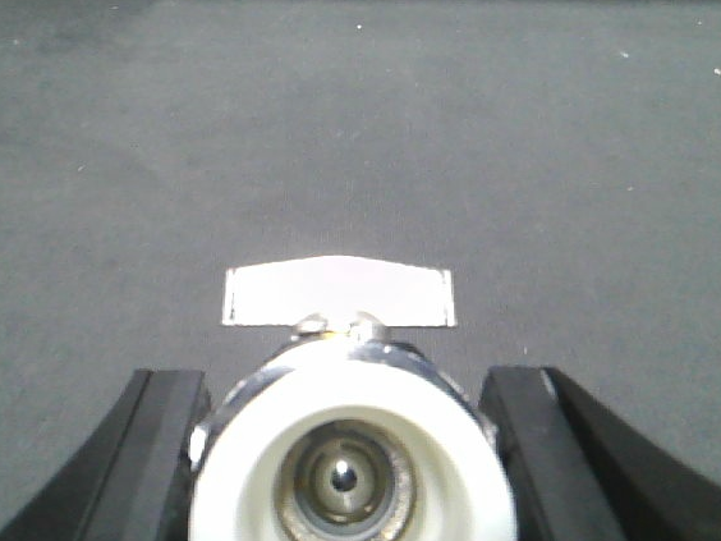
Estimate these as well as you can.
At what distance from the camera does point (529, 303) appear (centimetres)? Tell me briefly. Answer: The range from the camera to point (529, 303) is 47.2 centimetres.
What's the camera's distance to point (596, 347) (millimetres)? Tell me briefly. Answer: Point (596, 347) is at a depth of 446 millimetres.
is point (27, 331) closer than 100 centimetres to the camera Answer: yes
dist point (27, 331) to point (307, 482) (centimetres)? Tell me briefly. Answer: A straight line from point (27, 331) to point (307, 482) would be 41.4 centimetres long.
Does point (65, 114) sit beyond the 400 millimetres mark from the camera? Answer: yes
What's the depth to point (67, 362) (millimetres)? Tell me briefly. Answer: From the lens, point (67, 362) is about 433 millimetres away.
